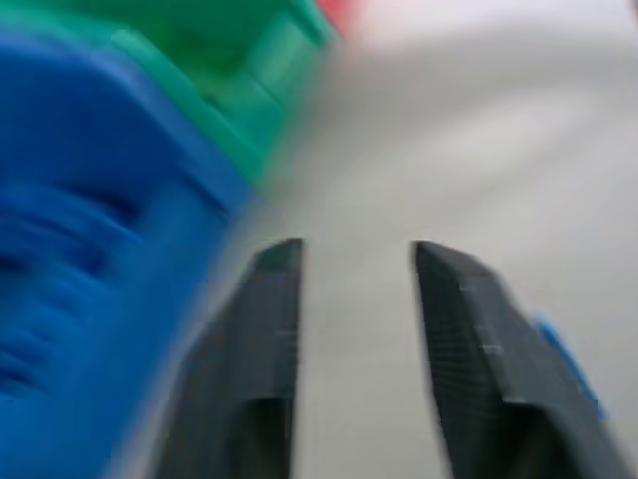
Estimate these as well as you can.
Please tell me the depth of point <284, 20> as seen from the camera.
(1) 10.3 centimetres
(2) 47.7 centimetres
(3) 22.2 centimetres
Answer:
(3) 22.2 centimetres
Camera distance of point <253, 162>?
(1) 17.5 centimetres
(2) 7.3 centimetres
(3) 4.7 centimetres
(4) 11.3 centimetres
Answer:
(1) 17.5 centimetres
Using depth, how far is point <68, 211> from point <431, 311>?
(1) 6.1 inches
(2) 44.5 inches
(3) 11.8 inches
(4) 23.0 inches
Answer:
(1) 6.1 inches
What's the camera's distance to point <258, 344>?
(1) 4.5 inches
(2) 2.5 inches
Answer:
(2) 2.5 inches
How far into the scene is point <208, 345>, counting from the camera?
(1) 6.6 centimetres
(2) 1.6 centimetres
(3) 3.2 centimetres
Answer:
(1) 6.6 centimetres
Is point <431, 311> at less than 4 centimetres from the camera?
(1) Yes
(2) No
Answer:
(2) No
